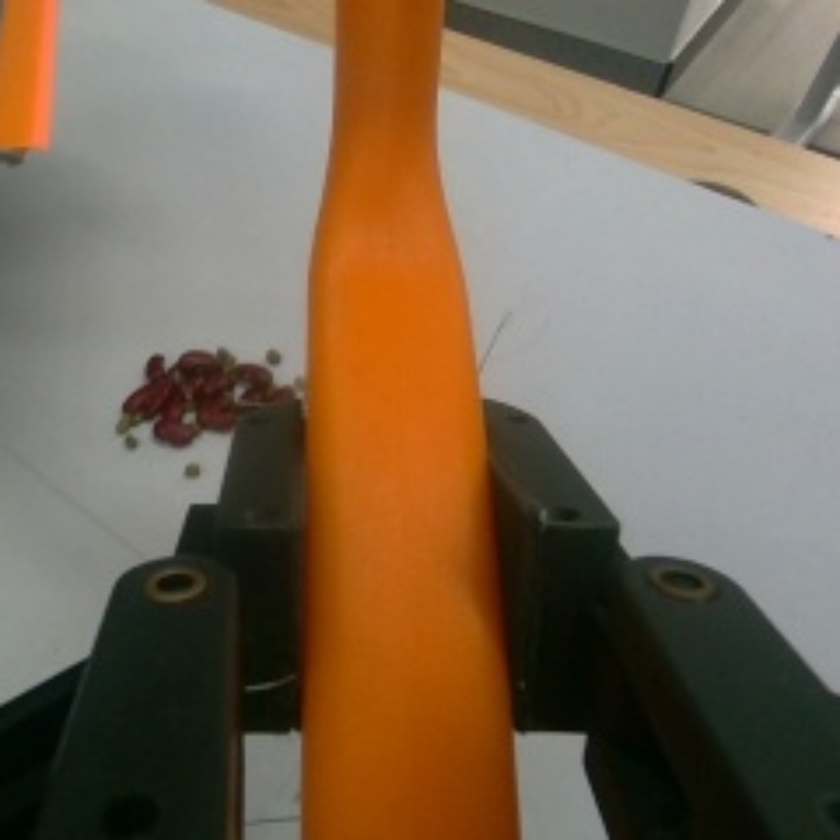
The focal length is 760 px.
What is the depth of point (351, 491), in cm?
8.7
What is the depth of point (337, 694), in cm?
7.7
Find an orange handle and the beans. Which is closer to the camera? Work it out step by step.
Orange handle: pixel (397, 351), depth: about 9.9 cm
Beans: pixel (197, 393), depth: about 27.6 cm
Compare the depths: 9.9 < 27.6
Answer: orange handle
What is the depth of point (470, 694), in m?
0.08
